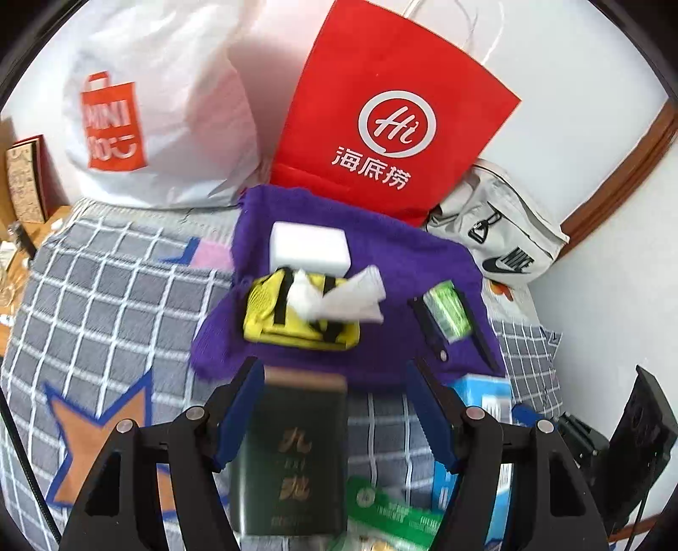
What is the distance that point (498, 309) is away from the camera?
0.41 m

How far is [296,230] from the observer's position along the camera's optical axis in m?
0.26

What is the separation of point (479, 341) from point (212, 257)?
341 mm

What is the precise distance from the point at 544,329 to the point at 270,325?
1.978ft

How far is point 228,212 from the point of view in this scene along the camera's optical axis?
0.28 m

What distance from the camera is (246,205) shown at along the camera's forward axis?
0.830 feet

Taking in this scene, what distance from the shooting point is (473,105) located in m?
0.20

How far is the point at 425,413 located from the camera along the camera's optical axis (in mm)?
85

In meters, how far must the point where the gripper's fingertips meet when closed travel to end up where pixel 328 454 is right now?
0.07

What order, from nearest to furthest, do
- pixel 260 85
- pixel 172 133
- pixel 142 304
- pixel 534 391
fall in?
pixel 172 133, pixel 142 304, pixel 260 85, pixel 534 391

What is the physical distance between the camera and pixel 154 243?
223 millimetres

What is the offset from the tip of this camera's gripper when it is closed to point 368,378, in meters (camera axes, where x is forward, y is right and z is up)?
(0.087, 0.030, -0.038)

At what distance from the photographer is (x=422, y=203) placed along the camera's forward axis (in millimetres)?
323

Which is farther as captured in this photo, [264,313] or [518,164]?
[518,164]

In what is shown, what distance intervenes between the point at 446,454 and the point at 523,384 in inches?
16.84

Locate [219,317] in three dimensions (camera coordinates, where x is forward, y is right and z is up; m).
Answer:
(0.186, -0.088, -0.018)

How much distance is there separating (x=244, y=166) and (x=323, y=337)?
21.0 centimetres

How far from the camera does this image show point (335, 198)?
1.049ft

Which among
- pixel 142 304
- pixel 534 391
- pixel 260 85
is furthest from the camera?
pixel 534 391

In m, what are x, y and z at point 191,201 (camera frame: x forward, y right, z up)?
(0.236, -0.154, 0.100)

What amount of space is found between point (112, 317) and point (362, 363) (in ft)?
0.82

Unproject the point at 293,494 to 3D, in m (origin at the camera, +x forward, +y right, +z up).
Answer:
(0.125, -0.025, -0.124)

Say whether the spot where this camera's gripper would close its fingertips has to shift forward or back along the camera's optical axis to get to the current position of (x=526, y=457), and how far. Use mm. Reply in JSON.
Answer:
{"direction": "back", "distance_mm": 77}

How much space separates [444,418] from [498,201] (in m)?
0.38

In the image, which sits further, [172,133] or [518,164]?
[518,164]

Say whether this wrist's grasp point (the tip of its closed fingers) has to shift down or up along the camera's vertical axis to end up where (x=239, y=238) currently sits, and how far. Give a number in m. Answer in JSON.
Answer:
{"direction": "up", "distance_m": 0.087}

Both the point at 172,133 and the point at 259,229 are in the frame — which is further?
the point at 259,229
